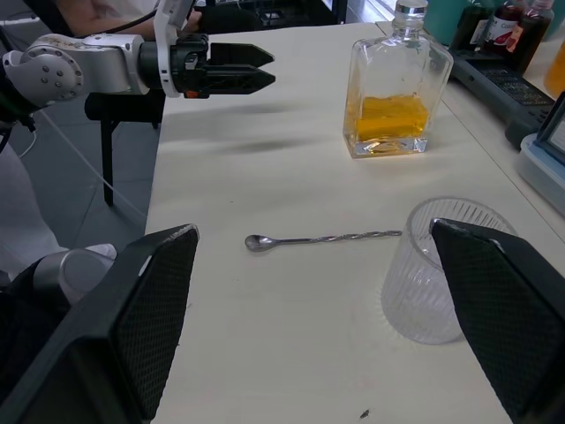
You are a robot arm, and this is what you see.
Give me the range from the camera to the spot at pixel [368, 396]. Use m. About 0.236m
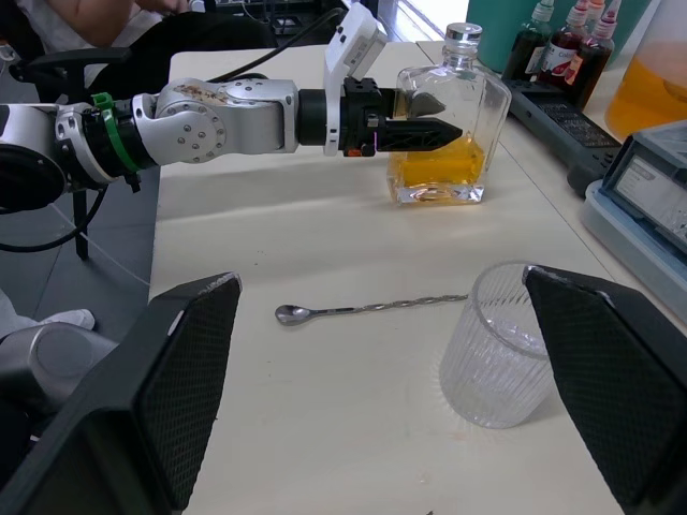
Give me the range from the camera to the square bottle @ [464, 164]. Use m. About 0.390m
